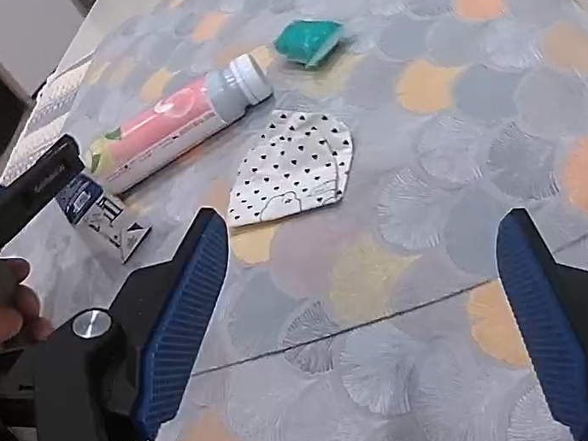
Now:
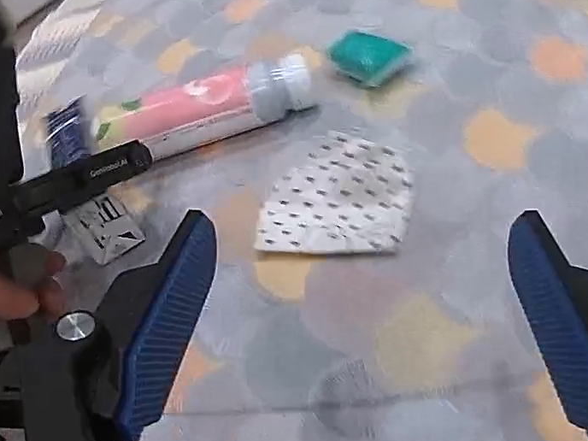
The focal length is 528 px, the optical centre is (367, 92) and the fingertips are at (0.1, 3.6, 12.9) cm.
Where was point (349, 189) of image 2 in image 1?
[296, 157]
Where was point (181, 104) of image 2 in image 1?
[153, 123]
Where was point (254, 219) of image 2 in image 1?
[226, 202]
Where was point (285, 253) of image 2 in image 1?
[251, 225]
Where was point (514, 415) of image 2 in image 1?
[454, 331]
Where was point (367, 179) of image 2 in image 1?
[310, 145]
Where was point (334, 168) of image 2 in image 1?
[282, 143]
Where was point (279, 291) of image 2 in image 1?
[250, 258]
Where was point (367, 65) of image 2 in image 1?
[306, 48]
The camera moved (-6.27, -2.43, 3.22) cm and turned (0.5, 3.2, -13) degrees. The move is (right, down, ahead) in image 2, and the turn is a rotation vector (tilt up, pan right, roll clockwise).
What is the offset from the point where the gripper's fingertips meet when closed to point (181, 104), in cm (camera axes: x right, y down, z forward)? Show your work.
In image 1: (153, 123)
Lens distortion: too large to triangulate
Depth ≈ 35.8 cm
Right of the camera ≈ -13.1 cm
Down from the camera ≈ 0.9 cm
Offset = (right, down, depth) - fingertips = (-13.1, 0.9, 35.8) - (0.1, 3.6, 12.9) = (-13.2, -2.7, 22.9) cm
Between the fingers? no
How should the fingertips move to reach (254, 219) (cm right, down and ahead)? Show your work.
In image 1: (226, 202)
Lens distortion: small
Without the rotation = (226, 202) rotated by (-0.5, -3.2, 13) degrees = (172, 170)
Shift in x = 172 - 254 = -82 px
Pixels from centre = 172 - 367 = -195 px
Depth = (focal length * move right - pixels from centre * move ahead) / shift = (528 * (-6.27) - (-195) * 3.22) / (-82) = (-3310.56 - (-627.9)) / (-82) = -2682.66 / (-82) = 32.7 cm
Right of the camera ≈ -7.2 cm
Down from the camera ≈ 8.1 cm
Offset = (right, down, depth) - fingertips = (-7.2, 8.1, 32.7) - (0.1, 3.6, 12.9) = (-7.3, 4.5, 19.8) cm
Between the fingers? no
